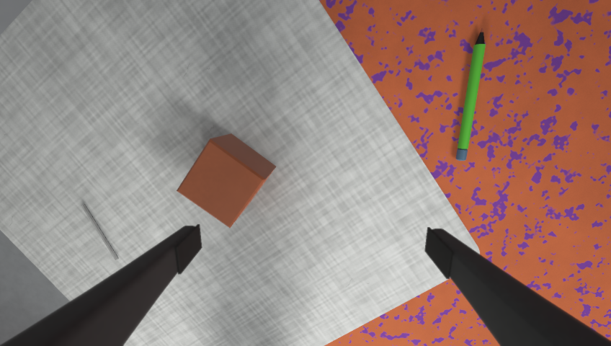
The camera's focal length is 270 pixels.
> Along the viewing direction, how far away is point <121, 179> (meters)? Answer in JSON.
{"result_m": 0.252}
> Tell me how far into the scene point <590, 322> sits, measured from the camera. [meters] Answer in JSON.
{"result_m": 0.254}
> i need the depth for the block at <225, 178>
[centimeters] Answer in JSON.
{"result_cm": 19.4}
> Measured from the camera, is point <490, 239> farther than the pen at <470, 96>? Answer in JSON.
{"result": true}
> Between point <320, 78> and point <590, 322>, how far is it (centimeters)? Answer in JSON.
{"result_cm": 33.9}
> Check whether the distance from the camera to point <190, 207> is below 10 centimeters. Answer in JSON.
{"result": false}
